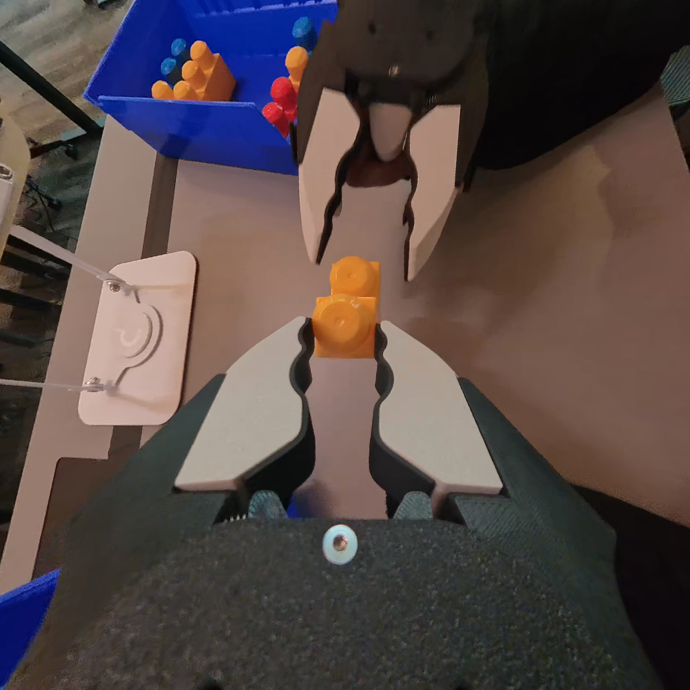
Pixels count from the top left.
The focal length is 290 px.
Operator: Which one is more in the foreground, the grey table seen at <523, 317> or the blue bin seen at <194, 127>?
Robot: the grey table
Operator: camera to pixel <183, 139> distance pls
Robot: 38.0 cm
Operator: Ranking pixel <297, 426> and pixel <264, 49> by distance from the camera, which comes out farther?
Robot: pixel <264, 49>
Operator: If you measured from the camera, would pixel <89, 200> or pixel <671, 290> be closer?
Robot: pixel <671, 290>
Operator: Check which of pixel <179, 387> and pixel <220, 397> is farther from the camera.
Robot: pixel <179, 387>
